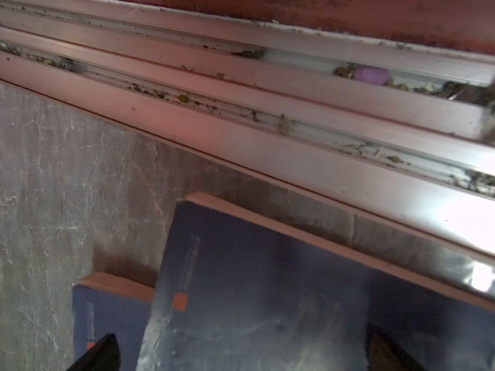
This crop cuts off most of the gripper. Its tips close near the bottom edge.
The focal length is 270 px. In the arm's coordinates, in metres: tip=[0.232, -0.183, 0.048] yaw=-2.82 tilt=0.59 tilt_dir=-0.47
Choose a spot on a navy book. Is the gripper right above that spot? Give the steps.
Navy book: at (269, 300)
Going straight down, the gripper lands at: (251, 331)
Gap right in the picture: about 0.008 m
Gap up in the picture: about 0.013 m
Picture right, in the arm's axes = (cos(yaw), sin(yaw)) = (cos(-2.82), sin(-2.82)) = (-0.949, -0.316)
Picture up, in the arm's axes = (-sin(yaw), cos(yaw)) = (0.316, -0.949)
Move = gap right * picture right + gap up * picture up = 0.008 * (-0.949, -0.316) + 0.013 * (0.316, -0.949) = (-0.003, -0.015) m
New position = tip + move = (0.232, -0.183) + (-0.003, -0.015) = (0.229, -0.198) m
Distance to move = sqrt((-0.003)^2 + (-0.015)^2) = 0.015 m
Lined up (within 0.02 m)? 0.015 < 0.02, so yes
